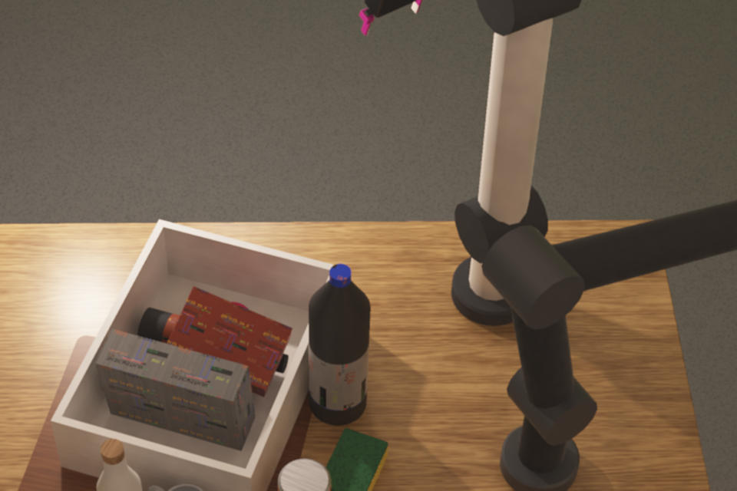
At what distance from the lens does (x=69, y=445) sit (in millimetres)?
2252

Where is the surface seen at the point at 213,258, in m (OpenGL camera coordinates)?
(-0.245, -0.020, -2.478)

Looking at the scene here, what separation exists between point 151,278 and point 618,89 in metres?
1.651

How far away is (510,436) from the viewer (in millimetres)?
2323

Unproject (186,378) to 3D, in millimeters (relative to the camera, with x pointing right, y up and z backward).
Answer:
(-257, -189, -2227)

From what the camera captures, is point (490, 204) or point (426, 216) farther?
point (426, 216)

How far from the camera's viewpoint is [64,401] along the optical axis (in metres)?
2.238

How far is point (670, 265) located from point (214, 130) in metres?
1.774

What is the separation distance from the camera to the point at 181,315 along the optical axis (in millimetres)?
2323

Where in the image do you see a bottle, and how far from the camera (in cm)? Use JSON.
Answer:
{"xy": [338, 349], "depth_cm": 222.1}

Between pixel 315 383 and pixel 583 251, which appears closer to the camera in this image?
pixel 583 251

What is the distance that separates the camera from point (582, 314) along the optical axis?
8.268ft

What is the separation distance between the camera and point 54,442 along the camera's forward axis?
2.335m

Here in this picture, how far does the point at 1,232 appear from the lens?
2601 millimetres

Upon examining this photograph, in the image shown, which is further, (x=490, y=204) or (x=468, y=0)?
(x=468, y=0)

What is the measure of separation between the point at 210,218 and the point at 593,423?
51.77 inches

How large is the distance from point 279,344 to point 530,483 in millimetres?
420

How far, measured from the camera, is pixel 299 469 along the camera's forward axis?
218.6 centimetres
